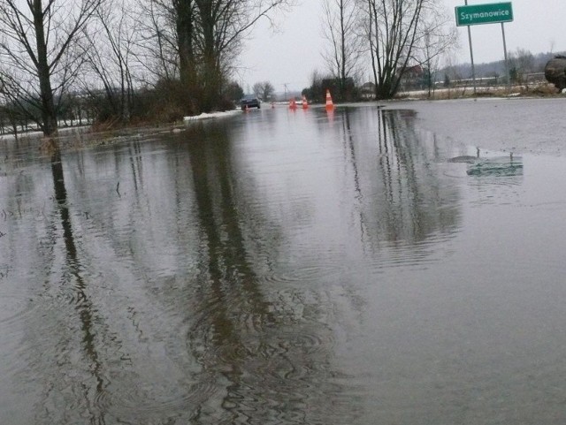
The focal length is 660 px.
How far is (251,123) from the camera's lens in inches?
1048

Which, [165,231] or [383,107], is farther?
[383,107]

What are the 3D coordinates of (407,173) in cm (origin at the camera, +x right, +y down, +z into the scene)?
(146, -46, 778)

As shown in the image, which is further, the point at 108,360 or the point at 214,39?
the point at 214,39

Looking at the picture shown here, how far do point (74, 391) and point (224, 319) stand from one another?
919 millimetres

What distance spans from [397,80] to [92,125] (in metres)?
24.8

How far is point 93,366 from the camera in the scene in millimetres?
2971

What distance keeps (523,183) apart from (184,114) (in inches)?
1139

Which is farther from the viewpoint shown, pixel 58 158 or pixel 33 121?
pixel 33 121

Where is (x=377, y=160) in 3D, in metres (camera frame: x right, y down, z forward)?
(1.32, -0.73, 9.26)

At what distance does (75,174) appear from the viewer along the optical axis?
10969 millimetres

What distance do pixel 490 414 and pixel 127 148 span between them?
1463 centimetres

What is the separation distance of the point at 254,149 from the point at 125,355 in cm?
1017

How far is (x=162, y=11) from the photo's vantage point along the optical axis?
118ft

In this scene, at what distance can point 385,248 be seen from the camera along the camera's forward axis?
14.8 feet

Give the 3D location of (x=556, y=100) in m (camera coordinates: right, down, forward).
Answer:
(8.78, -3.60, 21.20)

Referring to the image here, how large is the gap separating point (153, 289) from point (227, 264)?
631mm

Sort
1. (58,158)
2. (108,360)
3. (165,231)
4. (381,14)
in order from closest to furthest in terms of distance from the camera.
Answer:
(108,360)
(165,231)
(58,158)
(381,14)

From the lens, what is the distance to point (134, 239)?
5.46 m

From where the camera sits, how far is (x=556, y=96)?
2375 cm

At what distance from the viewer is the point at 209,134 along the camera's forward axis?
18.9m

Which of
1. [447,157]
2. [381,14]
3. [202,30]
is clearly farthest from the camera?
[381,14]

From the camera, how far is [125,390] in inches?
107
